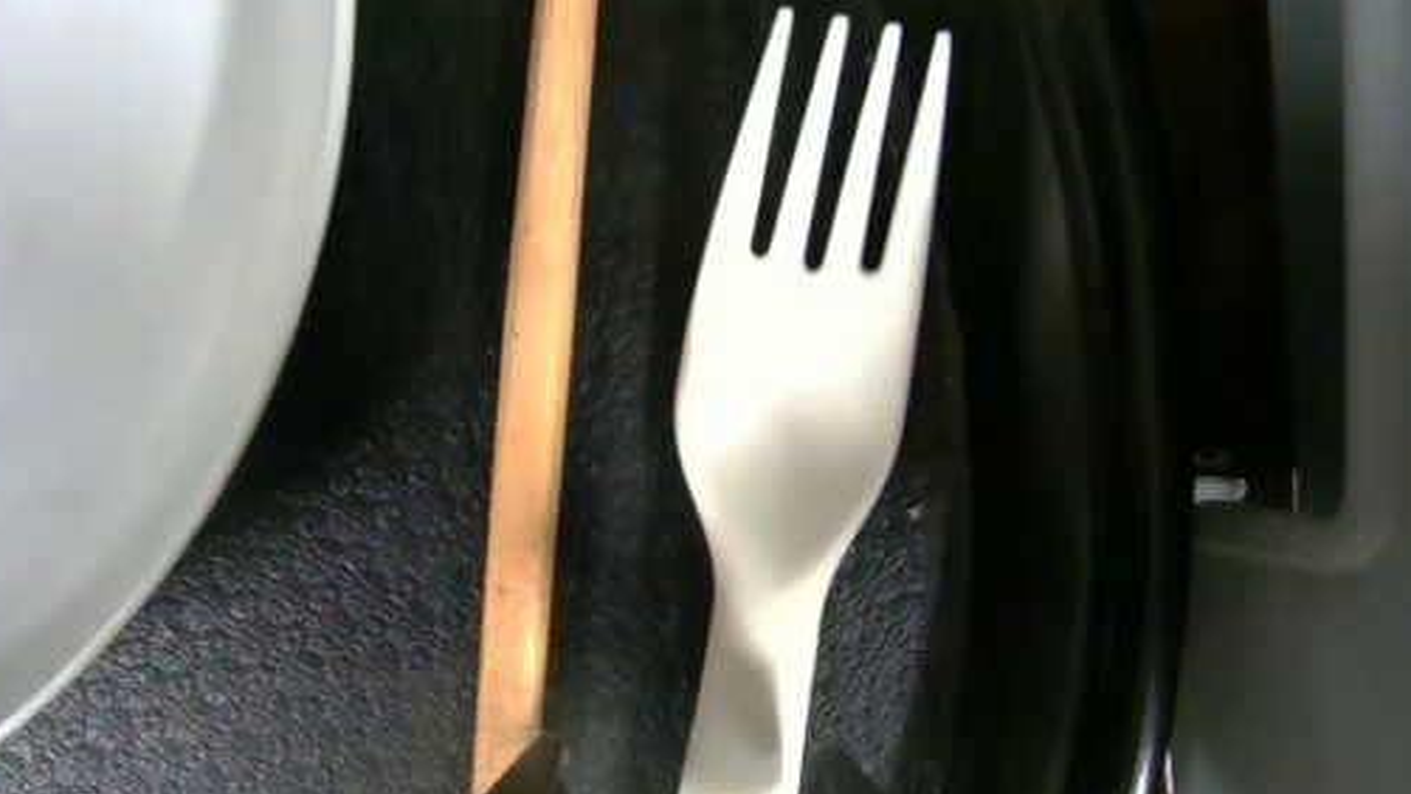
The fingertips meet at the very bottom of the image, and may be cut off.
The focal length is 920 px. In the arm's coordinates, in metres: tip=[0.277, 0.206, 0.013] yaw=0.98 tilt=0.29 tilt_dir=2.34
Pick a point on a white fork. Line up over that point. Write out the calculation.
White fork: pixel (809, 373)
Where the gripper would land: (663, 713)
Gap right in the image ≈ 0.015 m
Gap up in the image ≈ 0.042 m
Image right, in the arm's axes = (cos(yaw), sin(yaw)) = (cos(0.98), sin(0.98)) = (0.557, 0.830)
Image up, in the arm's axes = (-sin(yaw), cos(yaw)) = (-0.830, 0.557)
Move = gap right * image right + gap up * image up = 0.015 * (0.557, 0.830) + 0.042 * (-0.830, 0.557) = (-0.027, 0.036) m
Goal = tip + move = (0.277, 0.206) + (-0.027, 0.036) = (0.250, 0.242) m
Distance to move = sqrt((-0.027)^2 + 0.036^2) = 0.045 m
Already lined up (within 0.02 m)? 0.045 >= 0.02, so no
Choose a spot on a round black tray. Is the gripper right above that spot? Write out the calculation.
Round black tray: pixel (345, 665)
Where the gripper would land: (663, 713)
Gap right in the image ≈ -0.039 m
Gap up in the image ≈ 0.006 m
Image right, in the arm's axes = (cos(yaw), sin(yaw)) = (cos(0.98), sin(0.98)) = (0.557, 0.830)
Image up, in the arm's axes = (-sin(yaw), cos(yaw)) = (-0.830, 0.557)
Move = gap right * image right + gap up * image up = -0.039 * (0.557, 0.830) + 0.006 * (-0.830, 0.557) = (-0.027, -0.029) m
Goal = tip + move = (0.277, 0.206) + (-0.027, -0.029) = (0.250, 0.177) m
Distance to move = sqrt((-0.027)^2 + (-0.029)^2) = 0.040 m
Lined up (within 0.02 m)? 0.040 >= 0.02, so no
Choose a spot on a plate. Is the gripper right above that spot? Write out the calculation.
Plate: pixel (9, 316)
Where the gripper would land: (663, 713)
Gap right in the image ≈ -0.073 m
Gap up in the image ≈ 0.048 m
Image right, in the arm's axes = (cos(yaw), sin(yaw)) = (cos(0.98), sin(0.98)) = (0.557, 0.830)
Image up, in the arm's axes = (-sin(yaw), cos(yaw)) = (-0.830, 0.557)
Move = gap right * image right + gap up * image up = -0.073 * (0.557, 0.830) + 0.048 * (-0.830, 0.557) = (-0.081, -0.034) m
Goal = tip + move = (0.277, 0.206) + (-0.081, -0.034) = (0.196, 0.172) m
Distance to move = sqrt((-0.081)^2 + (-0.034)^2) = 0.088 m
Lined up (within 0.02 m)? 0.088 >= 0.02, so no
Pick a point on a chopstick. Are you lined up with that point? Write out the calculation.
Chopstick: pixel (533, 373)
Where the gripper would land: (663, 713)
Gap right in the image ≈ -0.015 m
Gap up in the image ≈ 0.042 m
Image right, in the arm's axes = (cos(yaw), sin(yaw)) = (cos(0.98), sin(0.98)) = (0.557, 0.830)
Image up, in the arm's axes = (-sin(yaw), cos(yaw)) = (-0.830, 0.557)
Move = gap right * image right + gap up * image up = -0.015 * (0.557, 0.830) + 0.042 * (-0.830, 0.557) = (-0.043, 0.011) m
Goal = tip + move = (0.277, 0.206) + (-0.043, 0.011) = (0.234, 0.217) m
Distance to move = sqrt((-0.043)^2 + 0.011^2) = 0.044 m
Lined up (within 0.02 m)? 0.044 >= 0.02, so no
